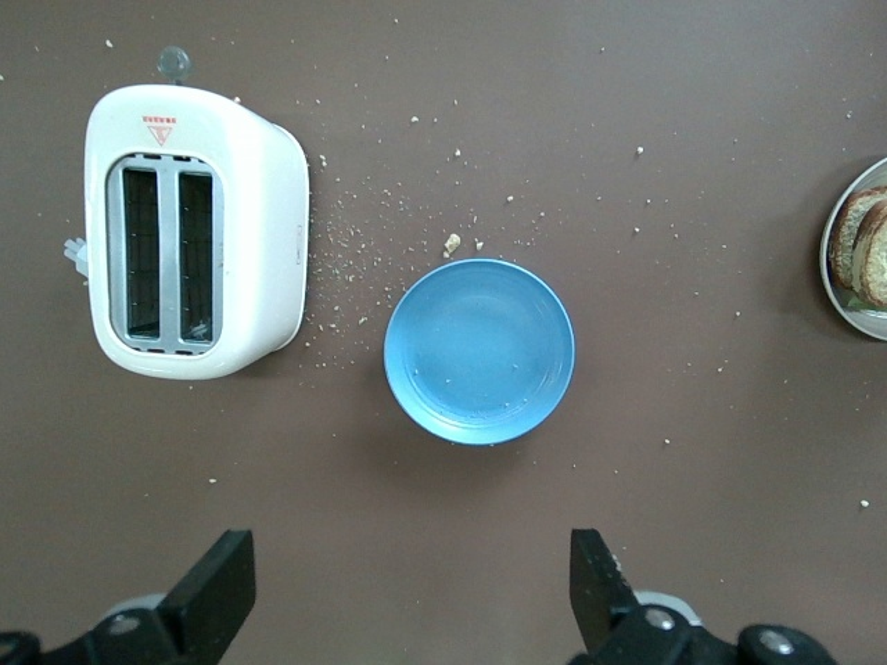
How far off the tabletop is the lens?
0.566 metres

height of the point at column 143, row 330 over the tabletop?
0.151 metres

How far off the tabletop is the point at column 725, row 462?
0.000 metres

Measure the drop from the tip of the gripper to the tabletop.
0.415 metres

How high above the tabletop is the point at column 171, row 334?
0.158 metres

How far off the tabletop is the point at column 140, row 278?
0.150 metres

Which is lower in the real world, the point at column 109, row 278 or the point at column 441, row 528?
The point at column 441, row 528

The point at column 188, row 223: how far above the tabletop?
0.147 metres

